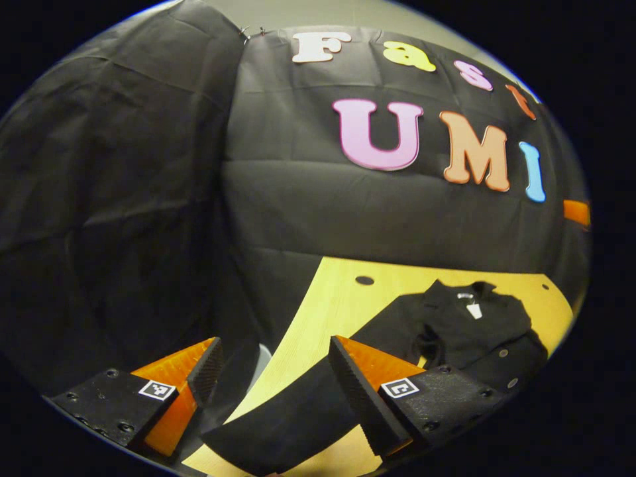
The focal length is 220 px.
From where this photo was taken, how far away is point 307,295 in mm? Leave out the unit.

461

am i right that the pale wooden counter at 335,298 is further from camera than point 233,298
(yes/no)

no

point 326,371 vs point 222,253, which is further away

point 222,253

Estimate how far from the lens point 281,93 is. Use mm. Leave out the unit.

634

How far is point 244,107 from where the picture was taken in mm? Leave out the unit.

661

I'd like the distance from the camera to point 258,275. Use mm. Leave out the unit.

848

